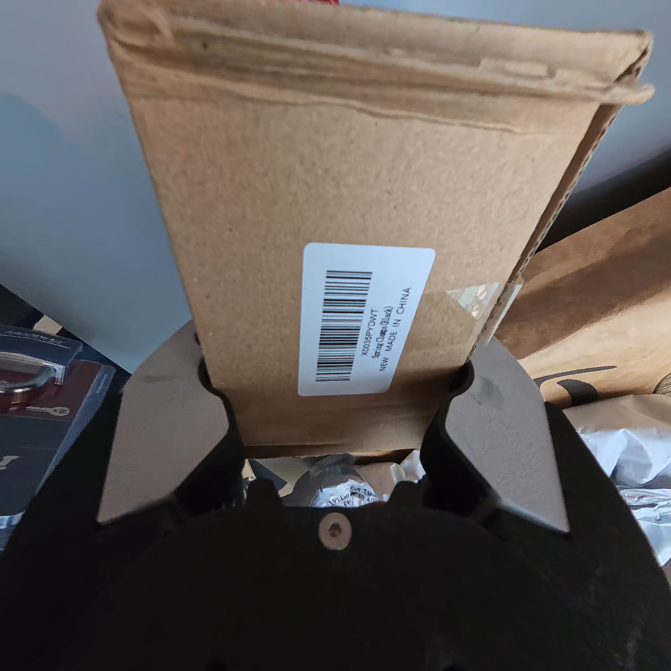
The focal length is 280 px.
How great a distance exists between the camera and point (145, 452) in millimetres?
66

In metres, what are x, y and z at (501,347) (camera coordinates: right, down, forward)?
(0.062, 0.004, 0.105)

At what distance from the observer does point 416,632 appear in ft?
0.129

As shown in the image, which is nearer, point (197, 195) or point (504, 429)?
point (197, 195)

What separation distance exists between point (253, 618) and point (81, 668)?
22 mm

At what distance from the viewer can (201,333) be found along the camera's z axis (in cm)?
7.2

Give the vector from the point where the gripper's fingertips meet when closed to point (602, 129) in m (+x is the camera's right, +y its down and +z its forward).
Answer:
(0.050, -0.029, -0.091)

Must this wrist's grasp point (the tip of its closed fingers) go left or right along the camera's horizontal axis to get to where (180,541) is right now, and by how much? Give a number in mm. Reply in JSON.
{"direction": "left", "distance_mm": 26}

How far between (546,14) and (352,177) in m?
0.180

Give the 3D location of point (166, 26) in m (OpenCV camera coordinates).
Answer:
(-0.023, -0.043, 0.039)

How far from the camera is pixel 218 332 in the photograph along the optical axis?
73 millimetres

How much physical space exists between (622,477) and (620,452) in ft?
0.075

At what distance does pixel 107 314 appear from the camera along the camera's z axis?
8.24 inches

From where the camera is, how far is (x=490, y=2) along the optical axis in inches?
5.17

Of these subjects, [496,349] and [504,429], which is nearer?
[504,429]

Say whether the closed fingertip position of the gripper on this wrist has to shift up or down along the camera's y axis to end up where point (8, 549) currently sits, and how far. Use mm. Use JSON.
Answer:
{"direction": "down", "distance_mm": 47}

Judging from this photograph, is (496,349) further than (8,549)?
Yes

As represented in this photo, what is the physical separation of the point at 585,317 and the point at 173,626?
18.4 centimetres

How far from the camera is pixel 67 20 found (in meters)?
0.119

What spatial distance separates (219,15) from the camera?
0.039 m

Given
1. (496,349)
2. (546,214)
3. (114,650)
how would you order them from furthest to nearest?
1. (496,349)
2. (546,214)
3. (114,650)

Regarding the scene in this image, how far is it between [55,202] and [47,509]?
183 millimetres

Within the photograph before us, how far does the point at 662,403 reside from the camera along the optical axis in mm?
207

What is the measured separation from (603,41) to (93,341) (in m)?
0.299

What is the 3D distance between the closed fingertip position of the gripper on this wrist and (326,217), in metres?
0.088

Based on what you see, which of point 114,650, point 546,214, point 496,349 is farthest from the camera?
point 496,349

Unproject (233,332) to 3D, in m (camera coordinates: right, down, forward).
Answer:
(-0.027, -0.001, 0.073)
